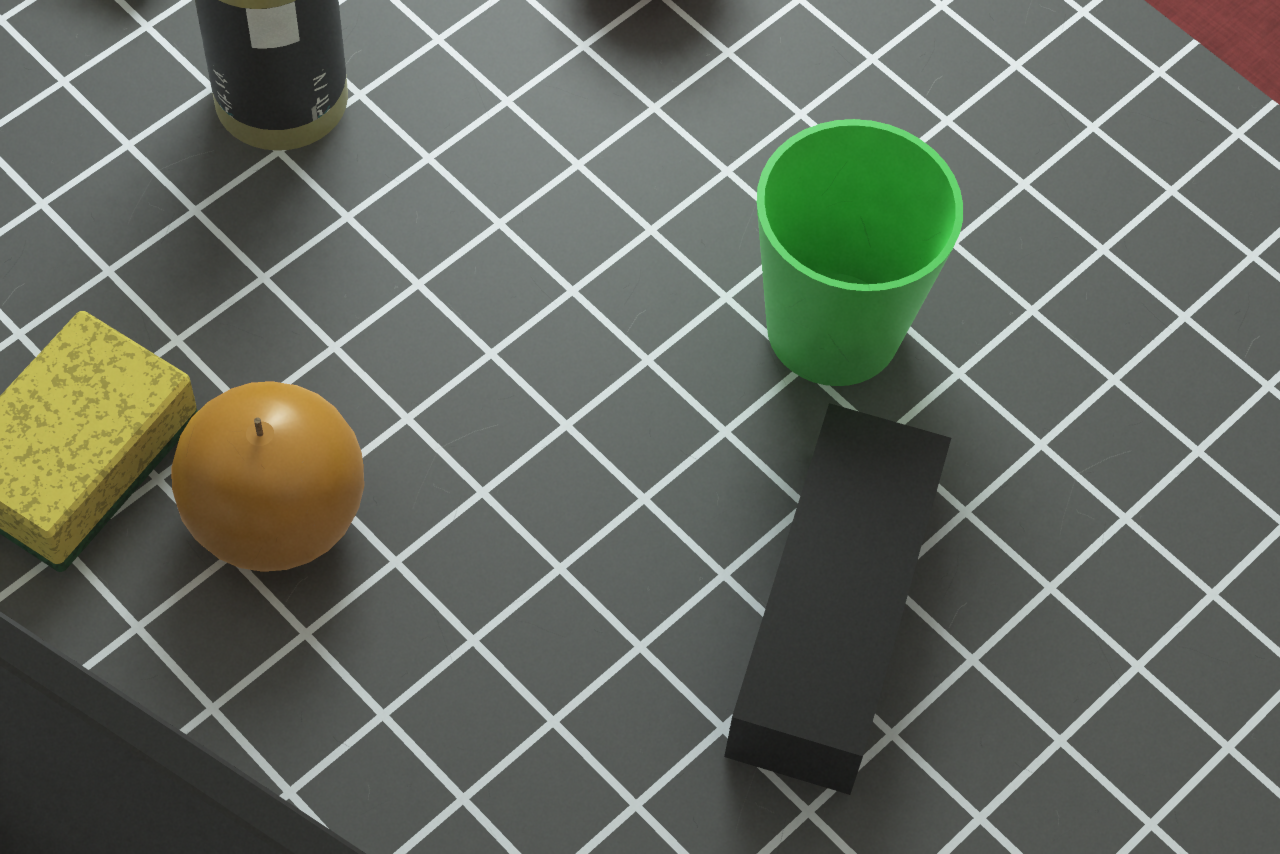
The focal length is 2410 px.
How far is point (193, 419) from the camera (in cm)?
92.3
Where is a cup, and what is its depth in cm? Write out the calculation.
Position in the image: (851, 233)
Opposite edges: (777, 356), (901, 129)
Size in pixels = √((901 - 777)² + (356 - 129)²) = 259 px
True size ≈ 11.0 cm
Depth = focal length × true size / size in pixels = 2410 × 11.0 / 259 = 102.4 cm
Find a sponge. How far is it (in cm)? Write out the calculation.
Position in the image: (83, 436)
Opposite edges: (12, 383), (134, 489)
Size in pixels = √((134 - 12)² + (489 - 383)²) = 162 px
True size ≈ 6.3 cm
Depth = focal length × true size / size in pixels = 2410 × 6.3 / 162 = 93.7 cm
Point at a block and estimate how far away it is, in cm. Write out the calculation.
Position in the image: (837, 600)
Opposite edges: (785, 775), (892, 421)
Size in pixels = √((892 - 785)² + (775 - 421)²) = 370 px
True size ≈ 14.6 cm
Depth = focal length × true size / size in pixels = 2410 × 14.6 / 370 = 95.1 cm
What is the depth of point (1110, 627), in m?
0.95
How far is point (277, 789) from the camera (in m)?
0.91
